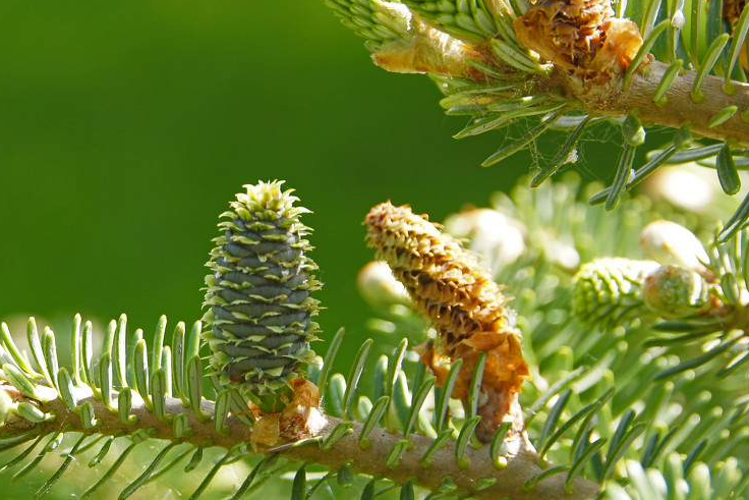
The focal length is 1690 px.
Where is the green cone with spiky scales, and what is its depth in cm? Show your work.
Position in the image: (261, 296)
Endpoints: (264, 183), (264, 408)
Span in pixels = 408 − 183 = 225 px
True span ≈ 3.3 cm
Depth = focal length × true span / span in pixels = 1690 × 3.3 / 225 = 24.8 cm
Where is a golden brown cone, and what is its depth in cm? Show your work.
Position in the image: (455, 311)
Endpoints: (389, 203), (521, 426)
Span in pixels = √((521 − 389)² + (426 − 203)²) = 259 px
True span ≈ 4.0 cm
Depth = focal length × true span / span in pixels = 1690 × 4.0 / 259 = 26.1 cm
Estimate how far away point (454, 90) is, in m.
0.251
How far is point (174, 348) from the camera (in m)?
0.259
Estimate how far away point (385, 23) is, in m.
0.249
